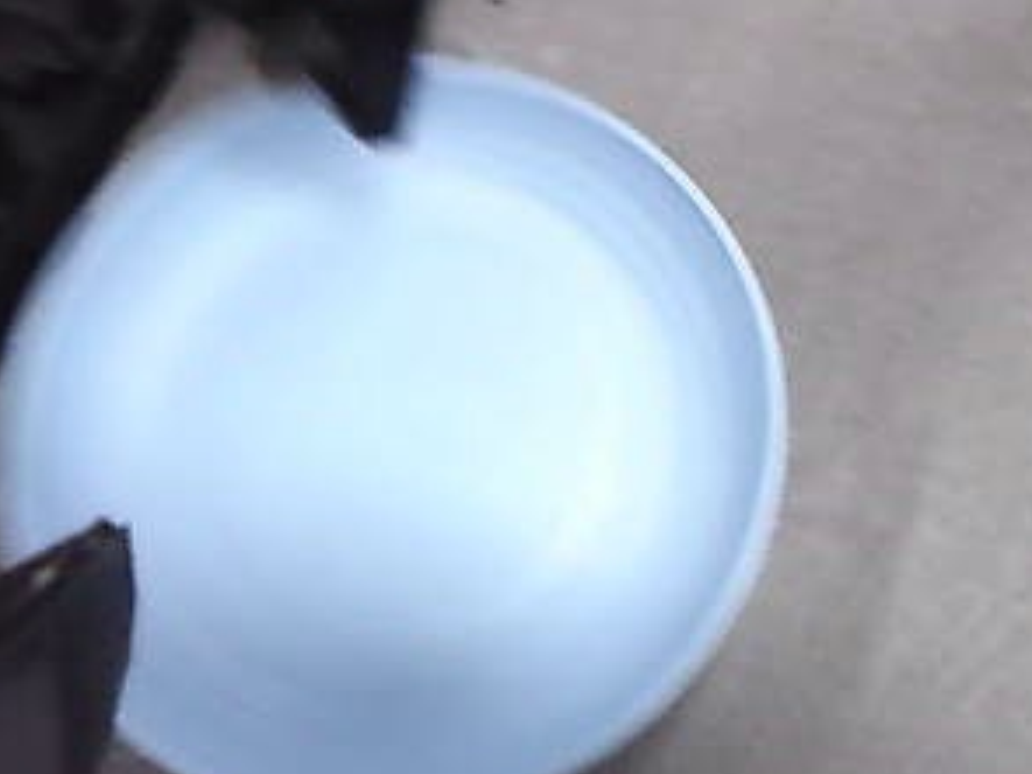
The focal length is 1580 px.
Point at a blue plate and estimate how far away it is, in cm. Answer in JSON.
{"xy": [428, 408], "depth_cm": 42.7}
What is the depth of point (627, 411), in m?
0.426
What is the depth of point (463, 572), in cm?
41.4
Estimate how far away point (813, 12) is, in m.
0.514
